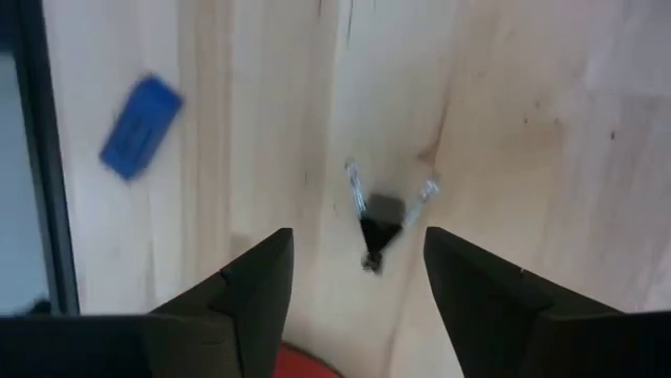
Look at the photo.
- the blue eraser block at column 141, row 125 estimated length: 5.0 centimeters
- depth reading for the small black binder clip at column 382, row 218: 14.6 centimeters
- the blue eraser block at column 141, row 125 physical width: 2.2 centimeters
